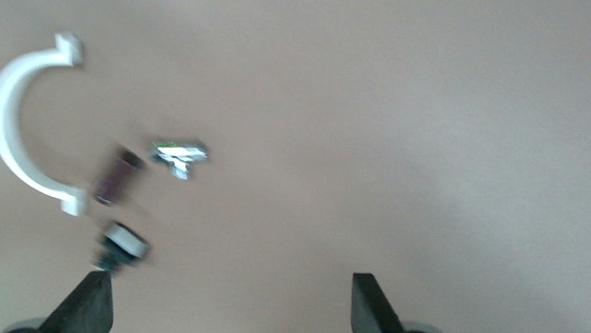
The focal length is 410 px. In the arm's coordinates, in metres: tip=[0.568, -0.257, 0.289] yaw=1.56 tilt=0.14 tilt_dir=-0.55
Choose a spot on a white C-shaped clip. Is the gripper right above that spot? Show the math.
White C-shaped clip: pixel (13, 128)
Spot straight below the gripper: (267, 142)
Offset right in the image ≈ -0.295 m
Offset up in the image ≈ 0.019 m
Image right, in the arm's axes = (cos(yaw), sin(yaw)) = (cos(1.56), sin(1.56)) = (0.011, 1.000)
Image up, in the arm's axes = (-sin(yaw), cos(yaw)) = (-1.000, 0.011)
Move = offset right * image right + offset up * image up = -0.295 * (0.011, 1.000) + 0.019 * (-1.000, 0.011) = (-0.022, -0.295) m
Target = tip + move = (0.568, -0.257) + (-0.022, -0.295) = (0.546, -0.552) m
Length of the move = sqrt((-0.022)^2 + (-0.295)^2) = 0.296 m
Lined up (within 0.02 m)? 0.296 >= 0.02, so no
